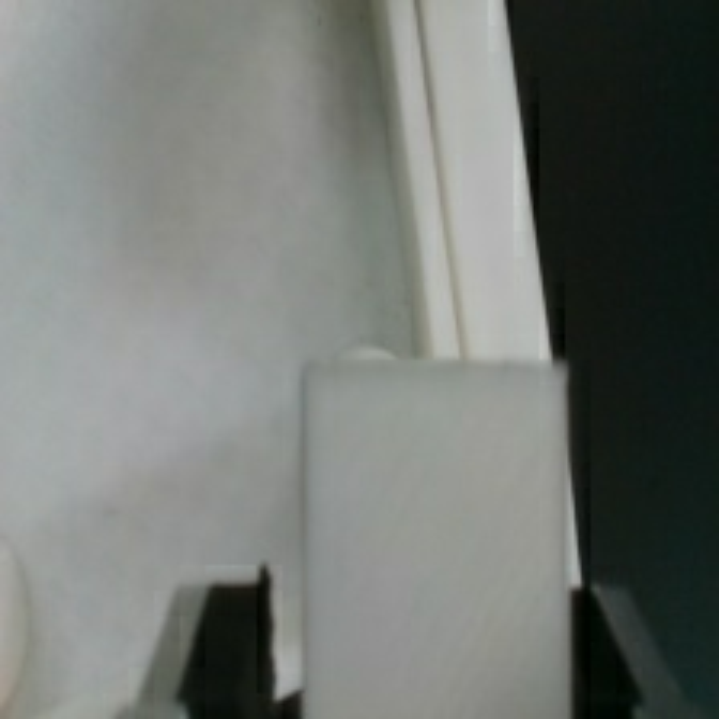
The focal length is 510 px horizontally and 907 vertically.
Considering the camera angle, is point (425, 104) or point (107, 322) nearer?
point (425, 104)

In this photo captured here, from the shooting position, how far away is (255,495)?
5.98 inches

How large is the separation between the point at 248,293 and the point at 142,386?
0.111ft

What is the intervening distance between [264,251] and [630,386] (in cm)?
11.7

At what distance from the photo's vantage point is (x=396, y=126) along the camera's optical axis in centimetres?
13.7

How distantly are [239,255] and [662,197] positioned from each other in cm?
13.3

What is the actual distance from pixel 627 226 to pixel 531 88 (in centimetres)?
4.0

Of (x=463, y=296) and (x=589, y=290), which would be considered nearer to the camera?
(x=463, y=296)

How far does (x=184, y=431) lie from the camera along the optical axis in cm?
15.0

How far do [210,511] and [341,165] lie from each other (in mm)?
70

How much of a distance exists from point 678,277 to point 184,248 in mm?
154

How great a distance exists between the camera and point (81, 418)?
0.15 metres

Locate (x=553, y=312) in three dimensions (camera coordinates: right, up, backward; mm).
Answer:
(59, 7, -159)

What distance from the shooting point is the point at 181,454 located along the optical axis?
5.89 inches

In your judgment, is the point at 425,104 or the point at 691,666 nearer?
the point at 425,104

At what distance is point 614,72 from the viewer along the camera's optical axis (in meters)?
0.16

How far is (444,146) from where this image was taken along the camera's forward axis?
4.97 inches

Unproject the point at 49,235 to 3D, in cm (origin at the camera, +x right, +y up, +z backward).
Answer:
(-9.0, 1.9, -14.5)

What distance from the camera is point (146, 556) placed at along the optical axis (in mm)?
149

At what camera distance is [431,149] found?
0.417 feet

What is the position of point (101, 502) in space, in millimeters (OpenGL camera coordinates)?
(-76, -24, -148)
